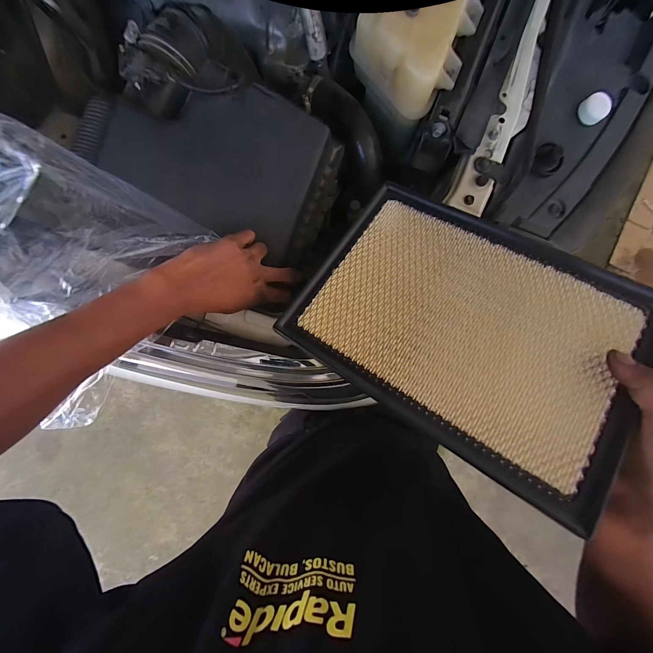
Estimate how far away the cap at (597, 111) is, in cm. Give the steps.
Opposite edges: (578, 121), (610, 96)
Actual size ≈ 6.5 cm
Size in pixels = √((610 - 578)² + (121 - 96)²) = 41 px
Focal length ≈ 280 px
Distance = focal length × actual size / size in pixels = 280 × 6.5 / 41 = 44.4 cm
